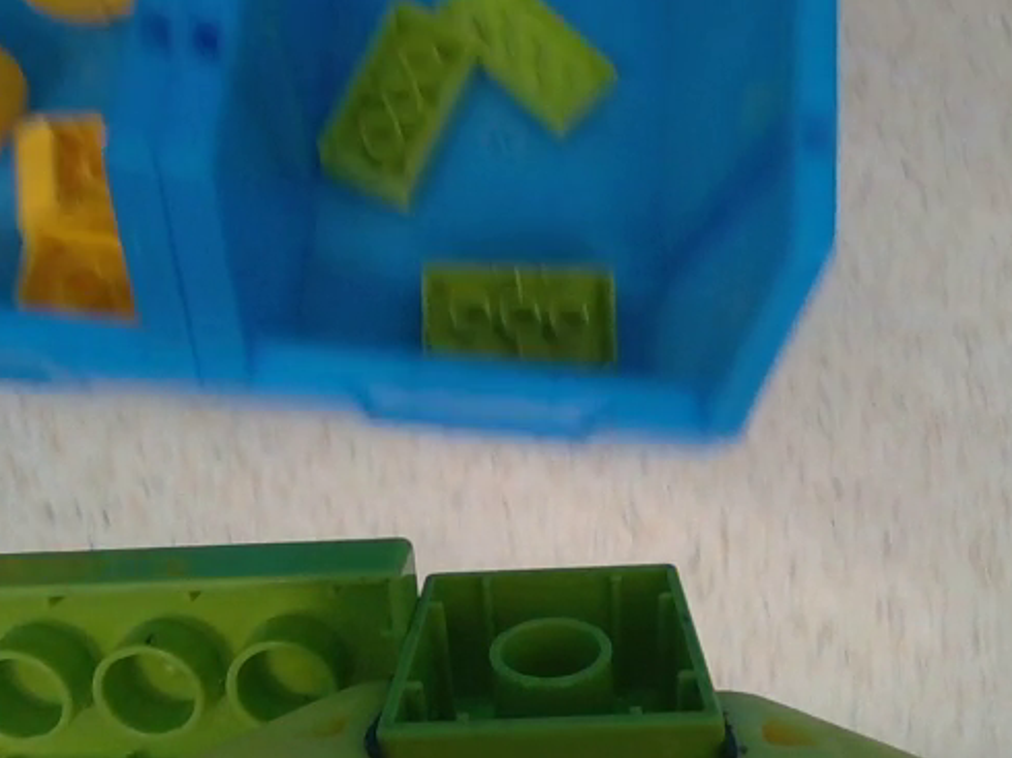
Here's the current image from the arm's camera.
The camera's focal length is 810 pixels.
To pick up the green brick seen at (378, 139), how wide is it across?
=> 3.6 centimeters.
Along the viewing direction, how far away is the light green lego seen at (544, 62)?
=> 29.2 centimeters.
